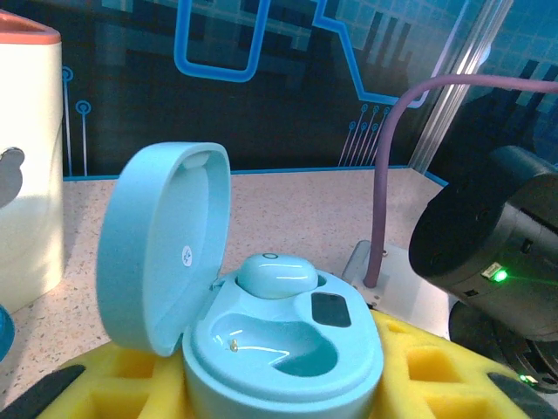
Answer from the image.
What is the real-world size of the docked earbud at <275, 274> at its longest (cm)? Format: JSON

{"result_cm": 2.1}

